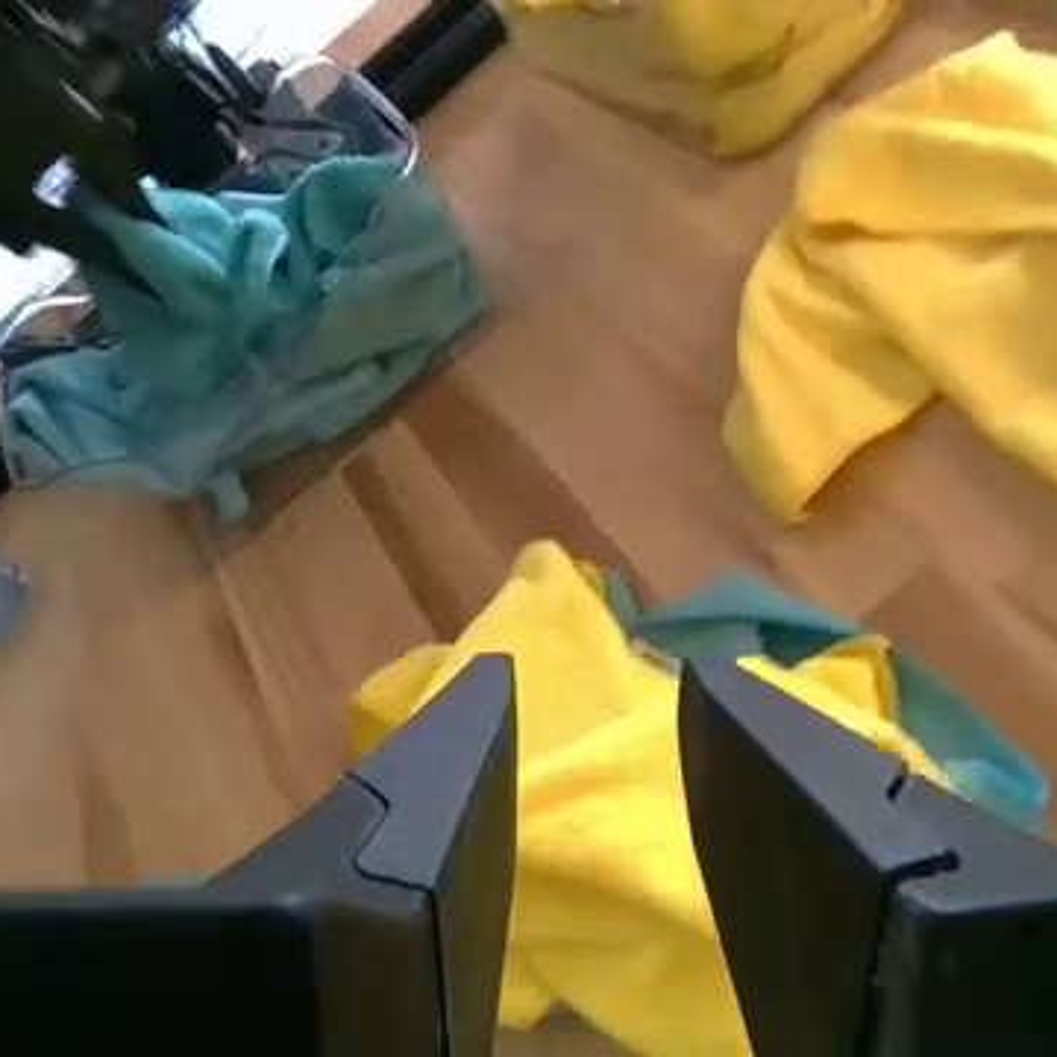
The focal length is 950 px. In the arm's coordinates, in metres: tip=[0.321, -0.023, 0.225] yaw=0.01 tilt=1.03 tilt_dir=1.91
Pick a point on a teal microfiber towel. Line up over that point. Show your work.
Teal microfiber towel: pixel (315, 280)
Going straight down, the gripper lands at: (930, 973)
Gap right in the picture ~ -0.205 m
Gap up in the picture ~ 0.318 m
Picture right, in the arm's axes = (cos(yaw), sin(yaw)) = (cos(0.01), sin(0.01)) = (1.000, 0.010)
Picture up, in the arm's axes = (-sin(yaw), cos(yaw)) = (-0.010, 1.000)
Move = gap right * picture right + gap up * picture up = -0.205 * (1.000, 0.010) + 0.318 * (-0.010, 1.000) = (-0.208, 0.316) m
Target = tip + move = (0.321, -0.023) + (-0.208, 0.316) = (0.113, 0.293) m
Length of the move = sqrt((-0.208)**2 + 0.316**2) = 0.378 m
Already lined up (within 0.02 m)? 0.378 >= 0.02, so no
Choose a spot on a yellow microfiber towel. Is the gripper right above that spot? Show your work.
Yellow microfiber towel: pixel (967, 265)
Going straight down, the gripper lands at: (930, 973)
Gap right in the picture ~ 0.072 m
Gap up in the picture ~ 0.241 m
Picture right, in the arm's axes = (cos(yaw), sin(yaw)) = (cos(0.01), sin(0.01)) = (1.000, 0.010)
Picture up, in the arm's axes = (-sin(yaw), cos(yaw)) = (-0.010, 1.000)
Move = gap right * picture right + gap up * picture up = 0.072 * (1.000, 0.010) + 0.241 * (-0.010, 1.000) = (0.070, 0.242) m
Target = tip + move = (0.321, -0.023) + (0.070, 0.242) = (0.391, 0.219) m
Length of the move = sqrt(0.070**2 + 0.242**2) = 0.252 m
Lined up (within 0.02 m)? 0.252 >= 0.02, so no
